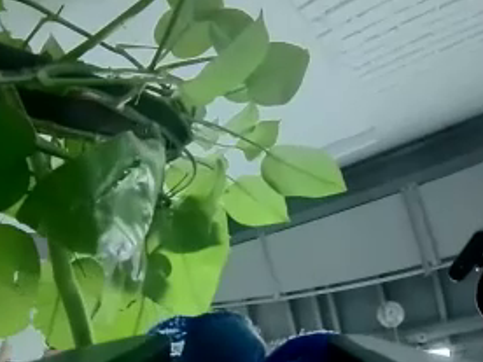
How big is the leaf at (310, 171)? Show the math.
Real size ≈ 14.6 cm
Edges: (261, 171), (340, 171)
Size in the image = 340 − 261 = 79 px
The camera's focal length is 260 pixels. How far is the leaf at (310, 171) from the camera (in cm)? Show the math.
Depth = focal length × real size ÷ size in the image = 260 × 14.6 ÷ 79 = 48.1 cm
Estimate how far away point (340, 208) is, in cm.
210.1
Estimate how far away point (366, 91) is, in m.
1.06
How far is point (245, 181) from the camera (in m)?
0.53
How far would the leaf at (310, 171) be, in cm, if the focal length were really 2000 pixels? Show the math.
Depth = focal length × real size ÷ size in the image = 2000 × 14.6 ÷ 79 = 369.6 cm
